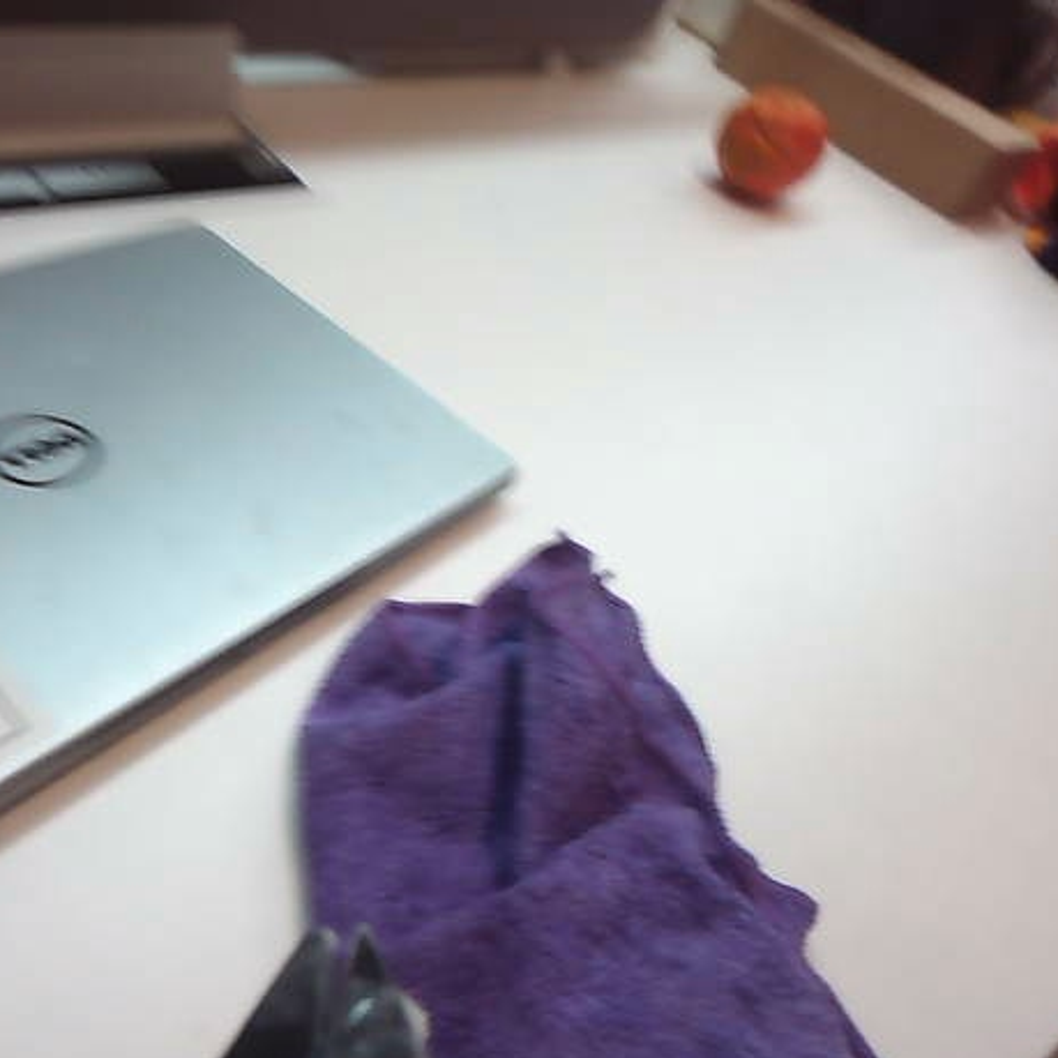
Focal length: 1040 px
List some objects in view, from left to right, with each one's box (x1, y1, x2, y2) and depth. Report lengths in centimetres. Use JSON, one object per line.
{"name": "orange ball", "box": [717, 85, 827, 201], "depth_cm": 74.8}
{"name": "cardboard box", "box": [719, 0, 1037, 217], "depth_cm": 85.6}

